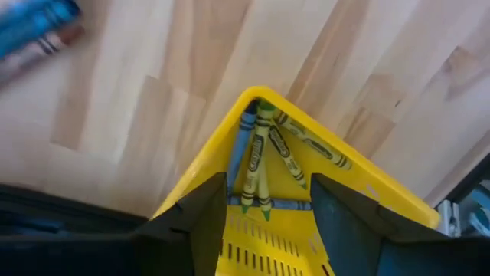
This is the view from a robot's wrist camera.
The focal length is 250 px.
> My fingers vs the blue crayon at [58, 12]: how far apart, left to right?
0.107m to the left
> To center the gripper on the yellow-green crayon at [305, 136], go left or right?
right
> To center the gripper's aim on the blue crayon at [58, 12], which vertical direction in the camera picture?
up
